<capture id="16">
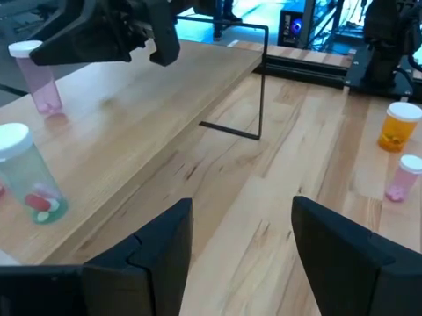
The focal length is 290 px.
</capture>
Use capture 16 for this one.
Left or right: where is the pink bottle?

Left

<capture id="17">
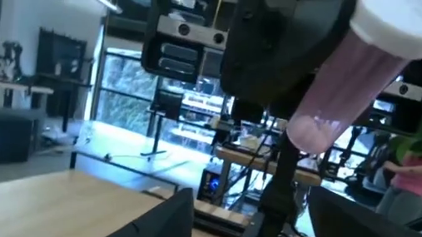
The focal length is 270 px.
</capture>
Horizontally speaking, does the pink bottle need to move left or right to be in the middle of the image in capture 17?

Left

